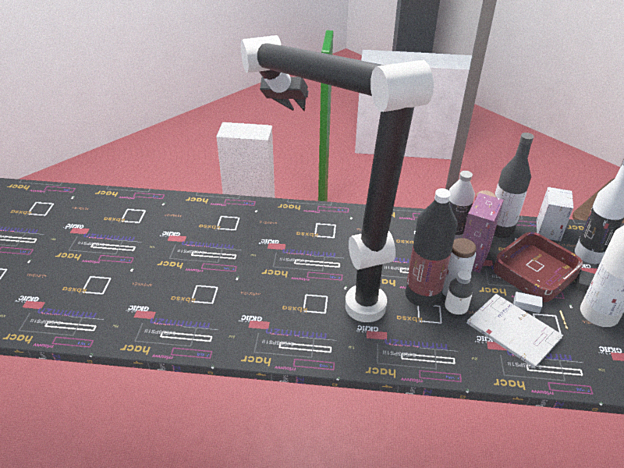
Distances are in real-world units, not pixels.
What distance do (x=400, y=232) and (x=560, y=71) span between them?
252.1cm

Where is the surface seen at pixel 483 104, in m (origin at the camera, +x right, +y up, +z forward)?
(1.196, 0.902, 4.072)

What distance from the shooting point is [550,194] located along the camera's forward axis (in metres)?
1.557

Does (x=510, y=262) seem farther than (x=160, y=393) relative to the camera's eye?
No

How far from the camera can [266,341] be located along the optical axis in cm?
132.2

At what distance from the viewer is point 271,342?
1321mm

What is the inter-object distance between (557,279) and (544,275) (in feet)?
0.107

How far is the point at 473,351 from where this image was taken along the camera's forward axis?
1.307 m

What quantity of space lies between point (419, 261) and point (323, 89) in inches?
55.79

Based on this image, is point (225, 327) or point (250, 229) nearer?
point (225, 327)

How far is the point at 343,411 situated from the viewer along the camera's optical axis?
7.411 feet

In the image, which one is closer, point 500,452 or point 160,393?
point 500,452

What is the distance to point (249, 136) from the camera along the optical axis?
2409mm

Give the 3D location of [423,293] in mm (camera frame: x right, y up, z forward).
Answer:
(264, -141, 1375)

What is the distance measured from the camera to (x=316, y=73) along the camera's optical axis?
112.4 cm

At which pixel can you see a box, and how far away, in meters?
[482, 226], 1.406 meters

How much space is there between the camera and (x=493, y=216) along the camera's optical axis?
139.4cm

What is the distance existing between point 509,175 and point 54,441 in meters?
1.842
